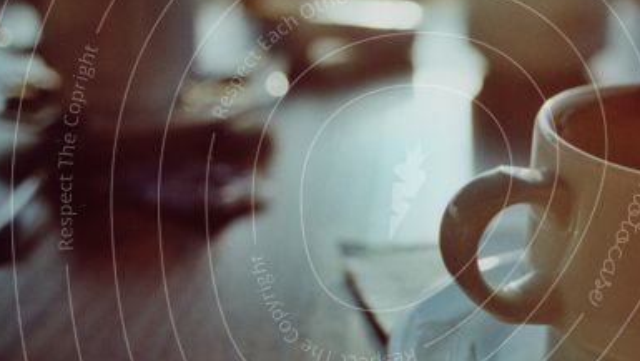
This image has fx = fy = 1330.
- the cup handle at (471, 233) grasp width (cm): 2.9
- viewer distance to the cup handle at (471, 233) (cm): 30.9
